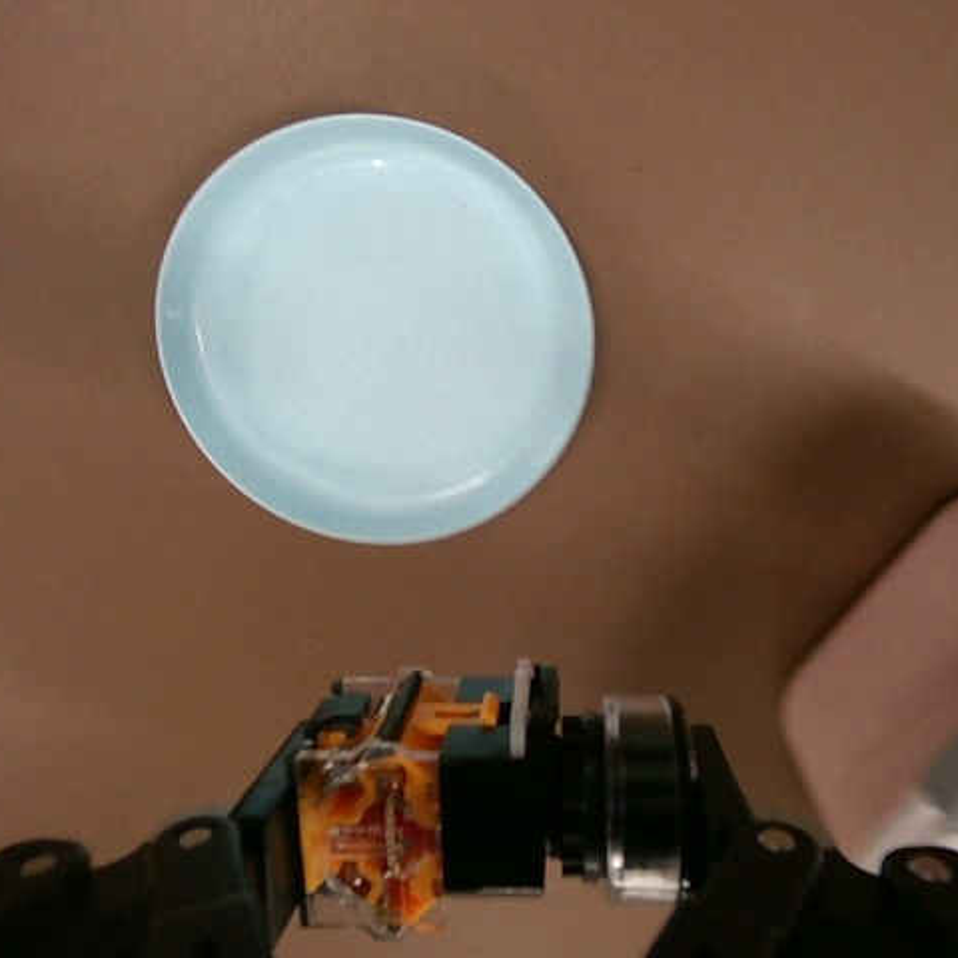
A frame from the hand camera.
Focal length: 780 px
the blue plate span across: 0.184 metres.
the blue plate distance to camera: 0.344 metres.
